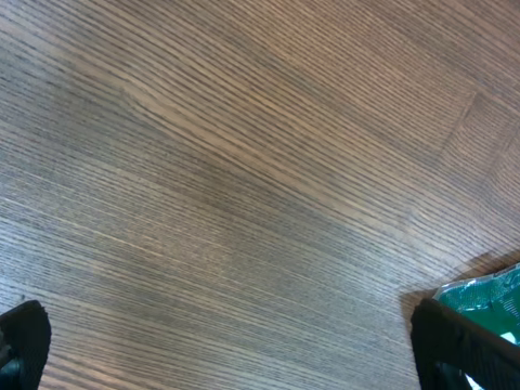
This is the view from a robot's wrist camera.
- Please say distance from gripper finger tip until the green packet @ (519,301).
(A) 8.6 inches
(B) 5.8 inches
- (A) 8.6 inches
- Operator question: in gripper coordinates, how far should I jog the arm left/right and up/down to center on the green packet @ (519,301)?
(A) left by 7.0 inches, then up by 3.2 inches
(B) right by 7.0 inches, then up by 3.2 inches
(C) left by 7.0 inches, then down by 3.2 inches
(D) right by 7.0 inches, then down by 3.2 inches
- (D) right by 7.0 inches, then down by 3.2 inches
